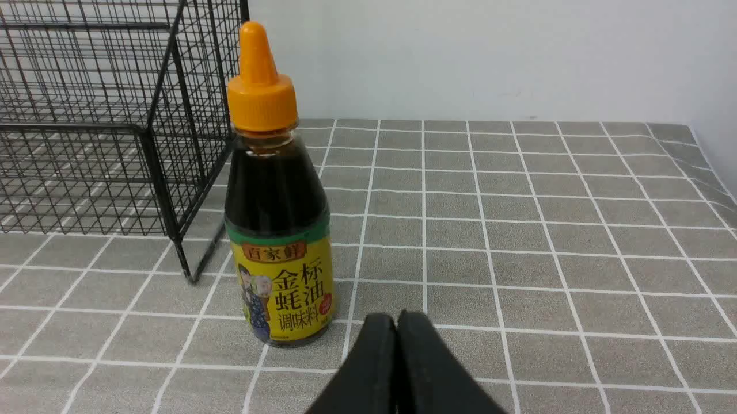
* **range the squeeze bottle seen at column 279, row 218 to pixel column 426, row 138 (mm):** 321
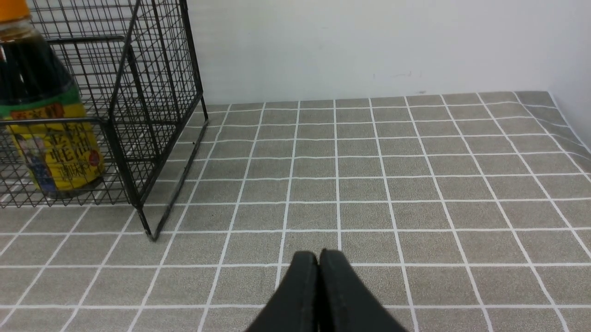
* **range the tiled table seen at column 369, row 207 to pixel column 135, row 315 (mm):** 213
